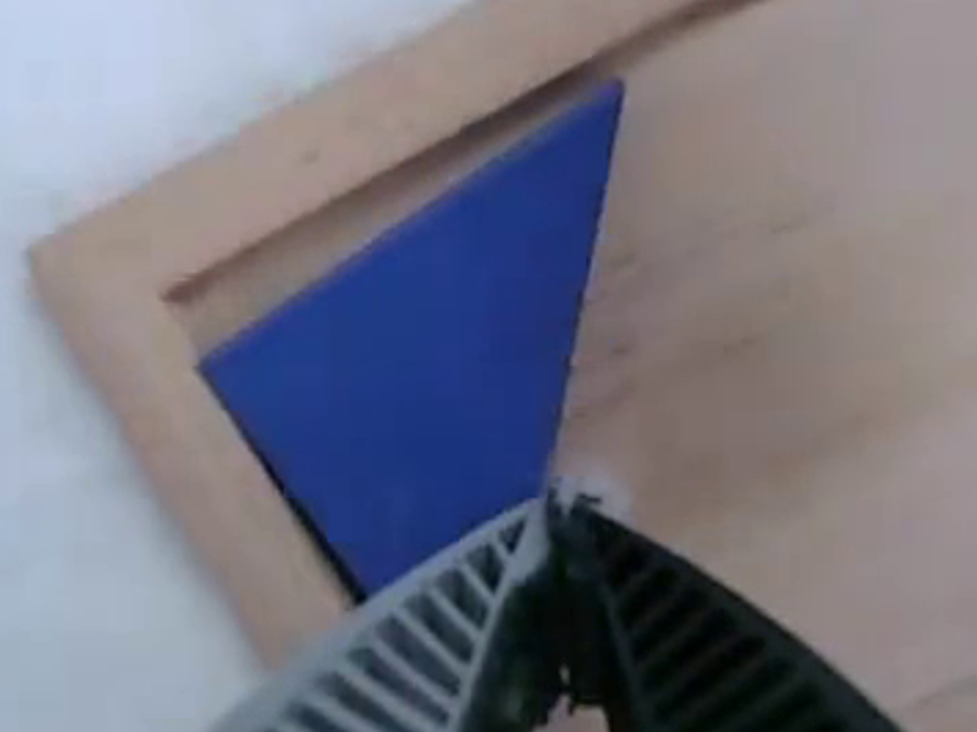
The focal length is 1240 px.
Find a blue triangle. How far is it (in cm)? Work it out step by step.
Pixel: (430, 353)
Opposite edges: (403, 221), (555, 440)
Size in the image = √((555 - 403)² + (440 - 221)²) = 267 px
Real size ≈ 2.7 cm
Distance = focal length · real size / size in the image = 1240 · 2.7 / 267 = 12.5 cm
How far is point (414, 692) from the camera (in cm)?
9.9
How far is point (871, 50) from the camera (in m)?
0.123
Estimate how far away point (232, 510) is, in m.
0.128
